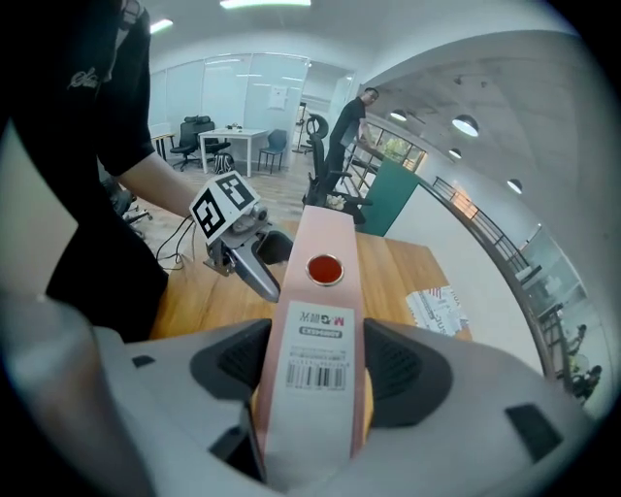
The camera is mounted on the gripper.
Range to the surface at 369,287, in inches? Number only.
16.1
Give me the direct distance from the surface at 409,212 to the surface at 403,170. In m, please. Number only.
0.358
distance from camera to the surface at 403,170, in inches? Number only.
36.0
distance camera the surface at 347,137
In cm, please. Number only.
159.4
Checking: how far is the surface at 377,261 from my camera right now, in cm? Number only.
49.3
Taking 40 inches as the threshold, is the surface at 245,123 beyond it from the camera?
Yes.
